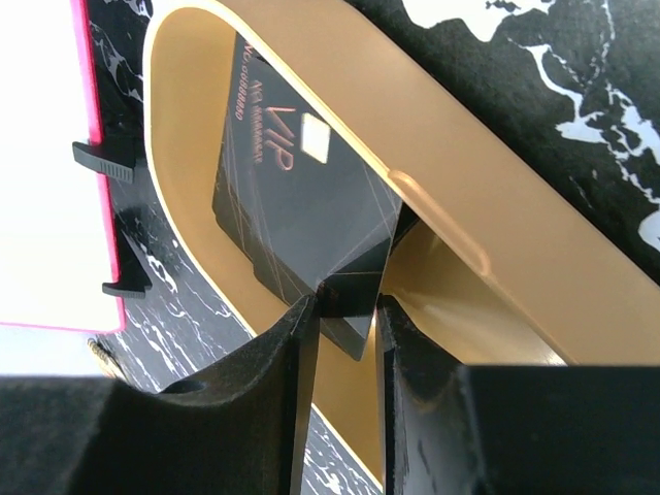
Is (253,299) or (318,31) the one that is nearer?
(318,31)

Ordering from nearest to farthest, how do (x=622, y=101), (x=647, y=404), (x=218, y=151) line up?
(x=647, y=404) < (x=622, y=101) < (x=218, y=151)

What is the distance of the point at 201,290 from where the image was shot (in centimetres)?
31.8

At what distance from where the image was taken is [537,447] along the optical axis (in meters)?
0.029

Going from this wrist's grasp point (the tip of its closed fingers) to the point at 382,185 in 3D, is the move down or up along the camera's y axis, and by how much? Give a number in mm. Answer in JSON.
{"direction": "up", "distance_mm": 35}

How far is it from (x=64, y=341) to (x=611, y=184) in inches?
33.41

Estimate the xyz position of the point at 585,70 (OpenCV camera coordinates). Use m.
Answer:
(0.053, -0.037, 0.089)

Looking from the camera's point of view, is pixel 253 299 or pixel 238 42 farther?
pixel 253 299

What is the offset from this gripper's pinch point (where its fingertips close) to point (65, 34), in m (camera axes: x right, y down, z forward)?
(-0.115, -0.108, 0.047)

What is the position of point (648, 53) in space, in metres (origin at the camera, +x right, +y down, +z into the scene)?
(0.061, -0.037, 0.080)

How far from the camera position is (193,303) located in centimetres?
34.2

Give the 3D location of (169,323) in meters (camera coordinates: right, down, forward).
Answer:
(-0.143, 0.068, 0.415)

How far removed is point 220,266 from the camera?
6.76 inches

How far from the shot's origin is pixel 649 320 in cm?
8.1

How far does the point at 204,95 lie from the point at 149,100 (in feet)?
0.056

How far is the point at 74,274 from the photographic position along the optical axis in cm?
35.9

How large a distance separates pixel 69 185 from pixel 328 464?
23.5 centimetres

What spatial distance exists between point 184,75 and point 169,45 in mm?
12

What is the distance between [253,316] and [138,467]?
0.125 metres

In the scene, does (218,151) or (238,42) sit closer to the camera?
(238,42)

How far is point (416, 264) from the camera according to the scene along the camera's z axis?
145mm

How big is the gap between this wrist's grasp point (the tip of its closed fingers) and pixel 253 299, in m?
0.039

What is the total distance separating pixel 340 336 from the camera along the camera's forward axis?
155 millimetres

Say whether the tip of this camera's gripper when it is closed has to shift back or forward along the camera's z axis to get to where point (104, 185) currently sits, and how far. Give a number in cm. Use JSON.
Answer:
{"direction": "forward", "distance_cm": 12.5}

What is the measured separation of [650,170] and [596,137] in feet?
0.042

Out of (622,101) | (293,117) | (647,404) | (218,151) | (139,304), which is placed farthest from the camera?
(139,304)

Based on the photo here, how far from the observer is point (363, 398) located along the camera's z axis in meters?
0.158
